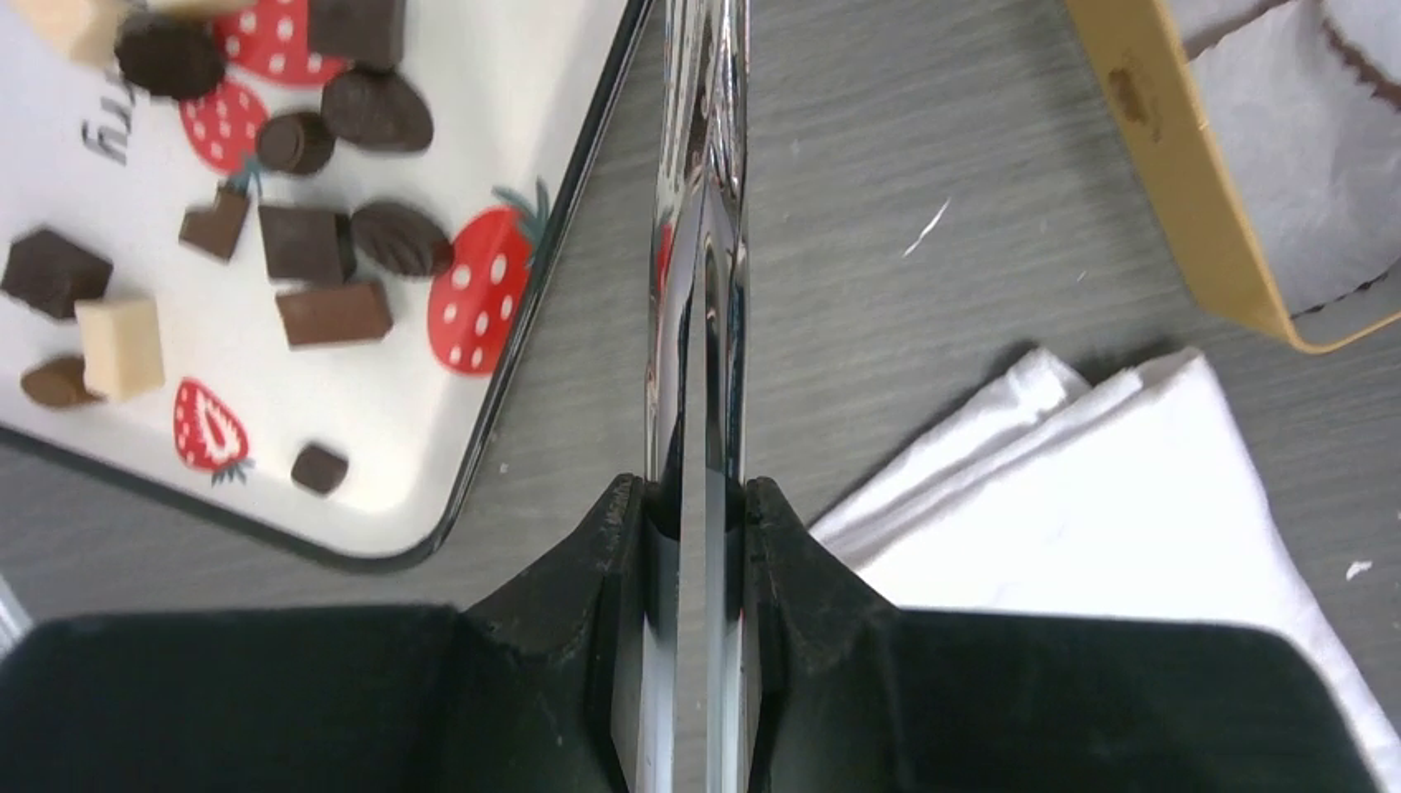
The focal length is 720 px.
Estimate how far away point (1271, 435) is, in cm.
28.2
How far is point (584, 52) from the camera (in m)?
0.237
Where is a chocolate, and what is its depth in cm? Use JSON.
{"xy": [55, 273], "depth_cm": 25.5}
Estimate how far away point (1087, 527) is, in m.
0.273
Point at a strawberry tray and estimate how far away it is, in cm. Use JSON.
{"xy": [119, 157], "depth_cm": 25.6}
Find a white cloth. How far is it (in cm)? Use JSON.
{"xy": [1073, 504], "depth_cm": 27.0}
